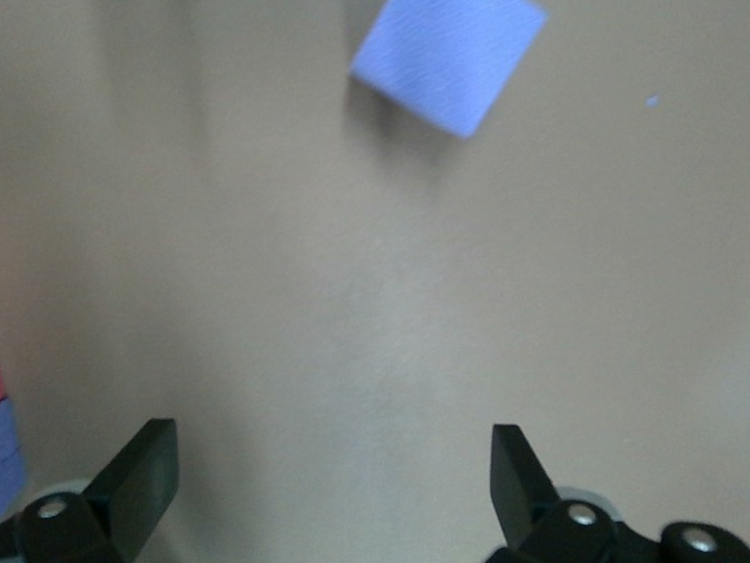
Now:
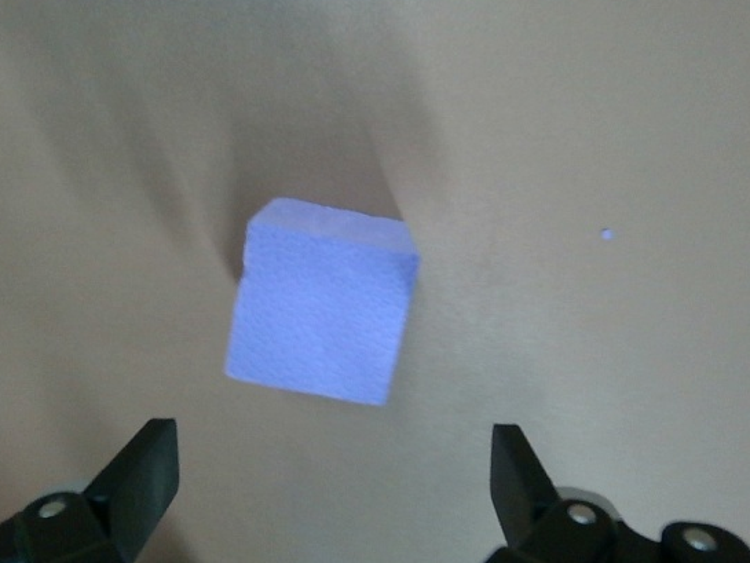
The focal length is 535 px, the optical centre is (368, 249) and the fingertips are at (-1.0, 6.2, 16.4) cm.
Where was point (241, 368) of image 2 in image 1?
[371, 61]
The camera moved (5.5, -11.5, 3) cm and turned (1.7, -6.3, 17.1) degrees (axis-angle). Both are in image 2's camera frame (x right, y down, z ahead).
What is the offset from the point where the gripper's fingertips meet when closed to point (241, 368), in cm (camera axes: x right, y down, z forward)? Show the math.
Same point in image 1: (371, 61)
Lens distortion: small
Without the rotation = (371, 61) rotated by (-1.7, 6.3, -17.1) degrees = (376, 77)
Disparity in y = 77 - 368 = -291 px
Pixels from centre = 77 - 249 = -172 px
Depth = (focal length · move down - pixels from centre · move ahead) / disparity = (535 · (-11.5) - (-172) · 3) / (-291) = (-6152.5 - (-516)) / (-291) = -5636.5 / (-291) = 19.4 cm
Right of the camera = (x - centre x) · depth / focal length = (241 - 368) · 19.4 / 535 = -4.6 cm
Down from the camera = (y - centre y) · depth / focal length = (368 - 249) · 19.4 / 535 = 4.3 cm
From the fingertips = (right, down, depth) - fingertips = (-4.6, 4.3, 19.4) - (-1.0, 6.2, 16.4) = (-3.6, -1.9, 3.0) cm
Between the fingers? no
